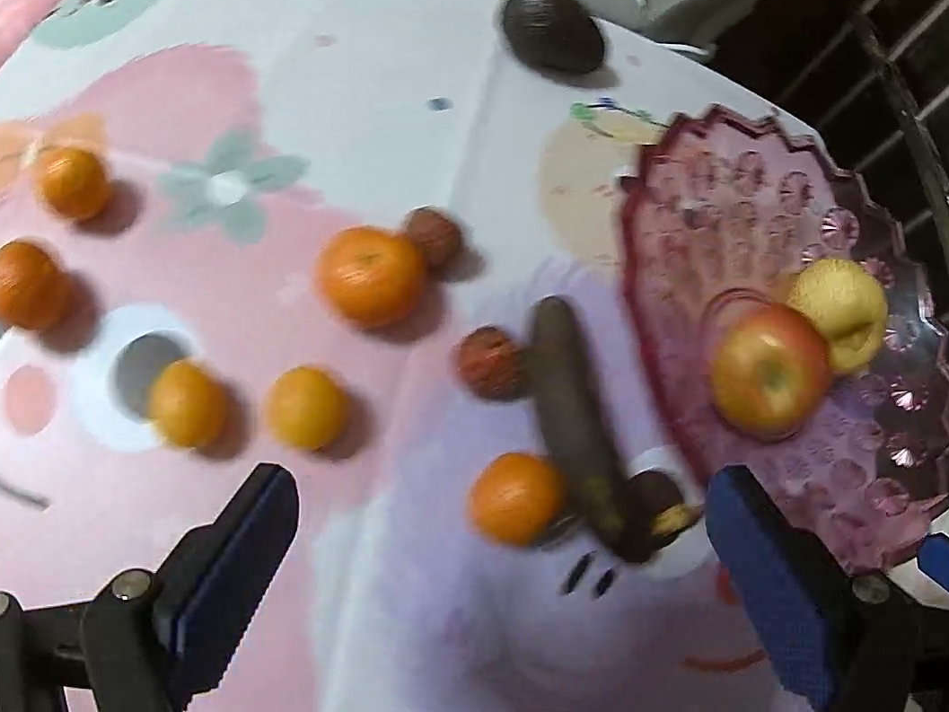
Input: If this photo were printed on thin paper and viewed through the back against a light, would the apple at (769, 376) appear to the right or left of the orange at (515, 497)?
Output: left
Input: When handing tools across in bottom-to-top image order, which of the apple or the orange at (515, 497) passes over last?
Output: the apple
Input: Which way should the wrist shift in the image, right or left, to go from hovering above the orange at (515, 497) to hovering above the apple?
Output: right
Input: If rows were numbered upward starting from the bottom edge, which of the dark avocado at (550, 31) or the orange at (515, 497) would be in a higher-numbered row?
Output: the dark avocado
